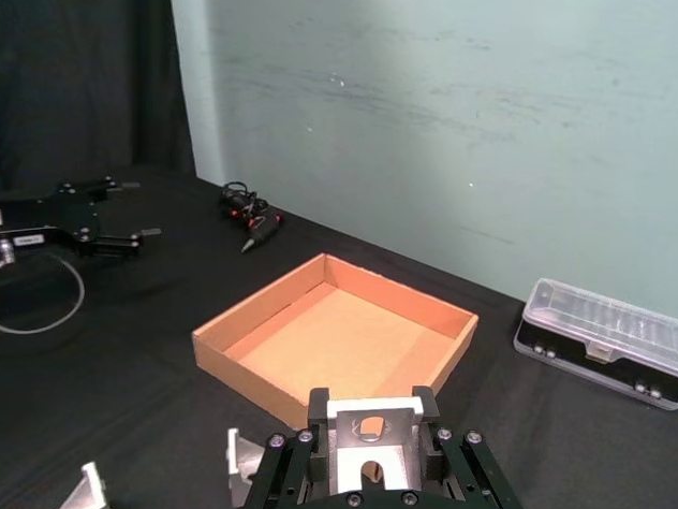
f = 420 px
1. Is the spot at pixel 432,207 nearer to the camera than the spot at pixel 232,156, or the other way round? Return JSON.
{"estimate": "spot at pixel 432,207"}
2. For this photo, is the spot at pixel 181,43 or the spot at pixel 252,261 closer to the camera? Return JSON.
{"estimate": "spot at pixel 252,261"}
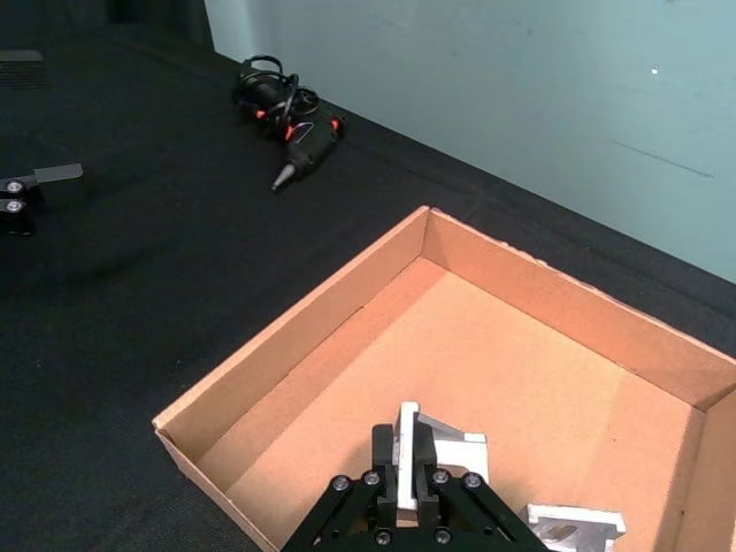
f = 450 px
3. Is the spot at pixel 612,114 nearer to the camera than the spot at pixel 101,526, or the other way round? Return JSON.
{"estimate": "spot at pixel 101,526"}
4. For this photo, is the spot at pixel 704,506 or the spot at pixel 677,25 closer to the camera? Return JSON.
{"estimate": "spot at pixel 704,506"}
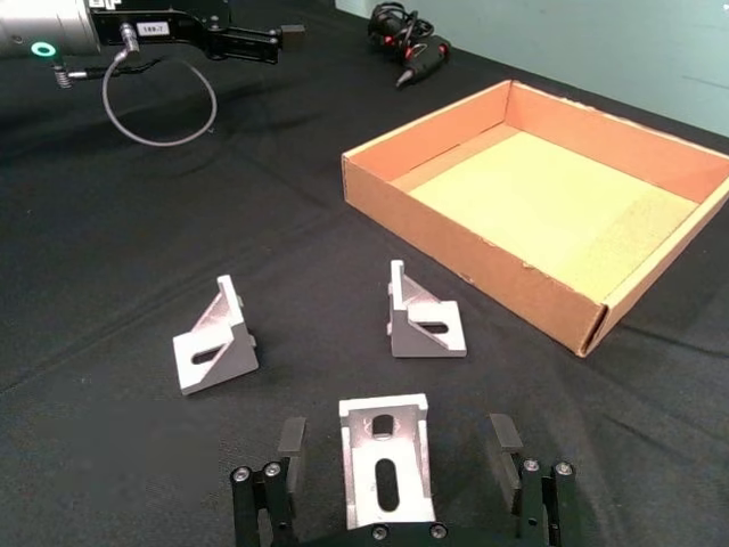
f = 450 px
5. For this photo, is the spot at pixel 570,215 or the spot at pixel 640,417 closer to the camera? Return JSON.
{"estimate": "spot at pixel 640,417"}
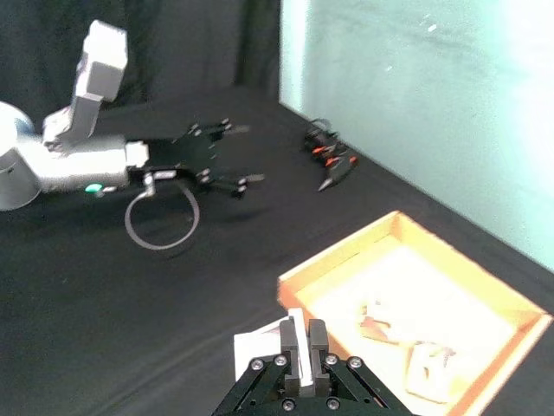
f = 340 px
6. For this photo, is the spot at pixel 15,138 or the spot at pixel 189,248 closer to the camera? Return JSON.
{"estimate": "spot at pixel 15,138"}
